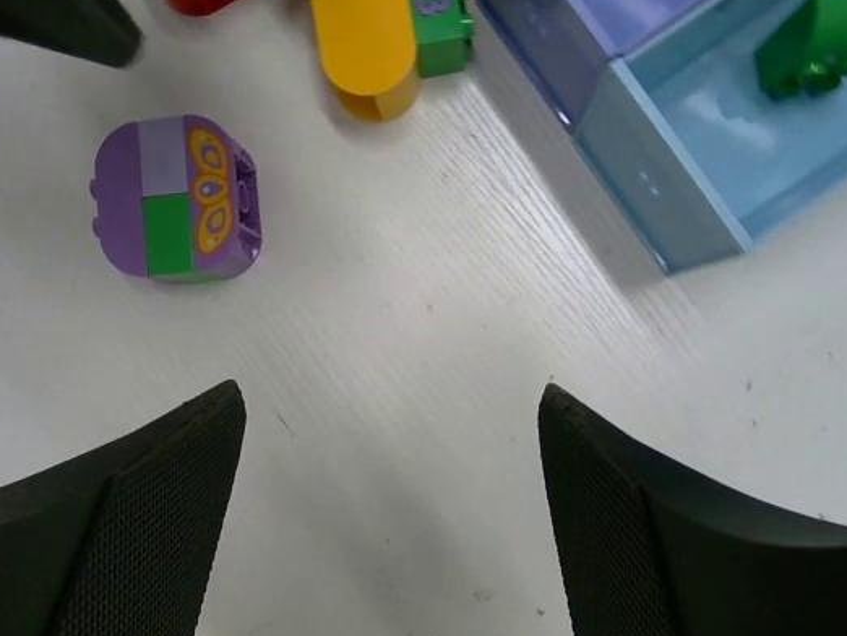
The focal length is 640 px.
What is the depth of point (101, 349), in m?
0.29
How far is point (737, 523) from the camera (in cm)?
7.1
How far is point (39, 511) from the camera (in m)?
0.07
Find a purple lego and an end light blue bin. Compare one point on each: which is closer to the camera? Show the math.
Purple lego: pixel (176, 184), depth ≈ 25.3 cm
End light blue bin: pixel (640, 124), depth ≈ 20.7 cm
Comparison: 20.7 < 25.3
Closer to the camera: end light blue bin
